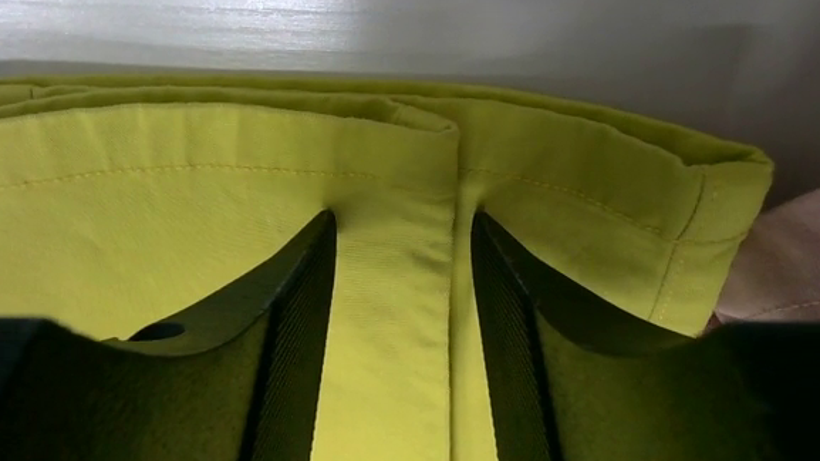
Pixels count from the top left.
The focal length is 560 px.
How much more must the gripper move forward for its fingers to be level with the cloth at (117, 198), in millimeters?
7
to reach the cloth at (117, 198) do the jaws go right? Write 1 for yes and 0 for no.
0
